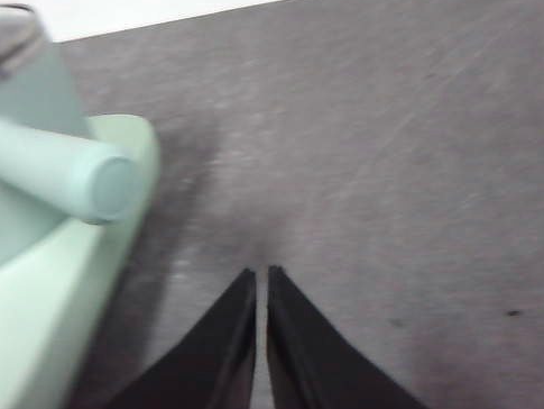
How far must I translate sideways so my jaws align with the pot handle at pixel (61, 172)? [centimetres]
7.4 centimetres left
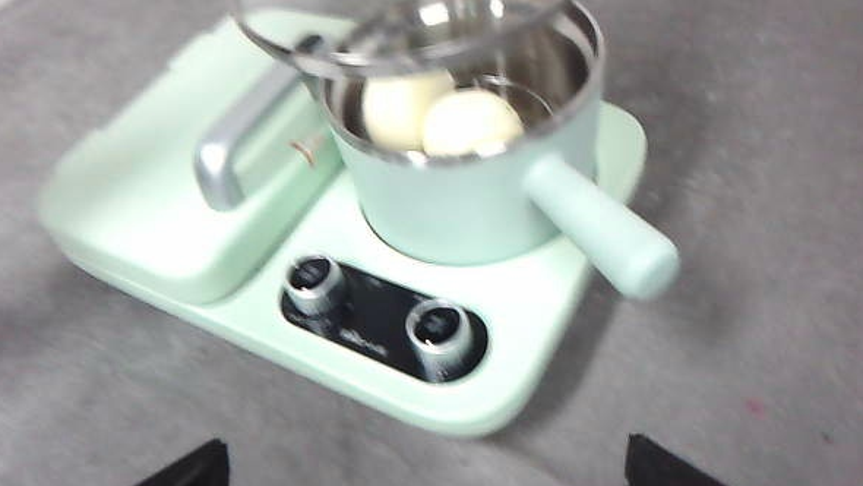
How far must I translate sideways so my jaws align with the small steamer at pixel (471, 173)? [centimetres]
2.3 centimetres right
